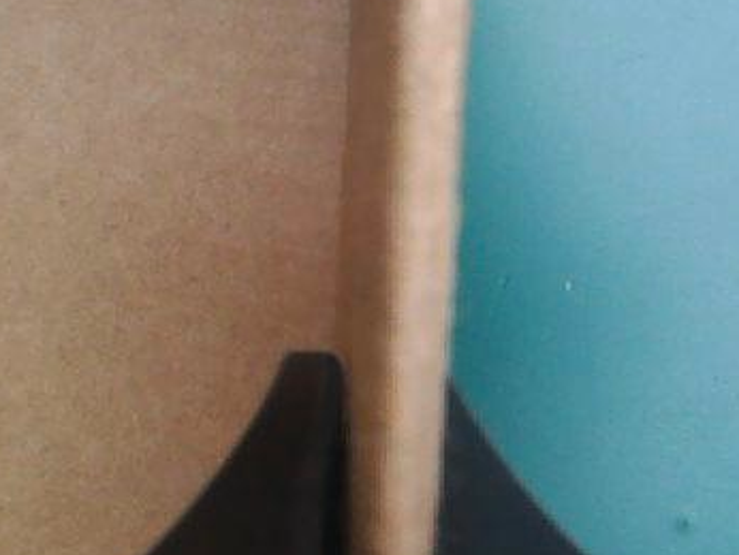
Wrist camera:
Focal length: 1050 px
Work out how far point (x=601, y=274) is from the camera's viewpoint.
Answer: Close to 24.7 cm.
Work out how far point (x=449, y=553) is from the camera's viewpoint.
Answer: Close to 8.2 cm.
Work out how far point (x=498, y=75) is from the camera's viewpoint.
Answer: Close to 24.4 cm.
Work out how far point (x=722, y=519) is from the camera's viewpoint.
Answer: Close to 25.1 cm.
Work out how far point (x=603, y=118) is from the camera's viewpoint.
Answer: Close to 24.3 cm.
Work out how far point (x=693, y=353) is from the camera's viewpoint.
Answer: Close to 24.7 cm.
